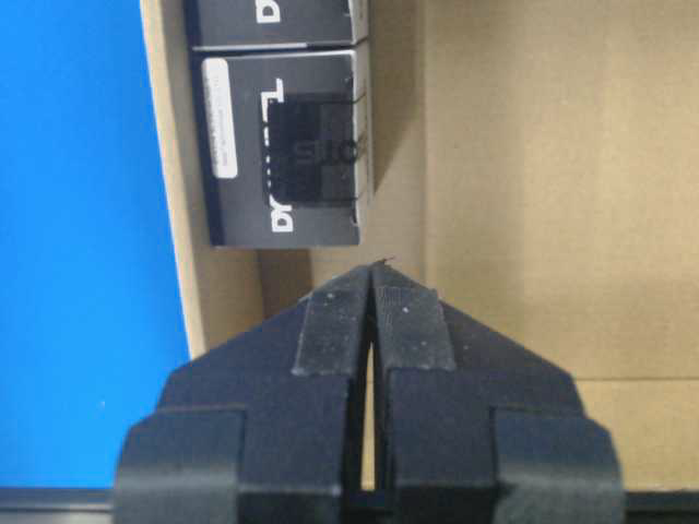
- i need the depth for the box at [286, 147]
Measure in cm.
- I'd say 21.3 cm.
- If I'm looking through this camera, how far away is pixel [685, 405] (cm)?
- About 28.9 cm from the camera.
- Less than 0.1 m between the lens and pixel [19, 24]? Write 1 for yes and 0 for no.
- 0
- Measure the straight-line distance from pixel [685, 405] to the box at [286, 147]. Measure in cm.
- Approximately 19.6 cm.
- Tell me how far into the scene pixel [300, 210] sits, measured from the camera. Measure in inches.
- About 8.6 in from the camera.
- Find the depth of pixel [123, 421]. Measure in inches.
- 12.6 in or so.
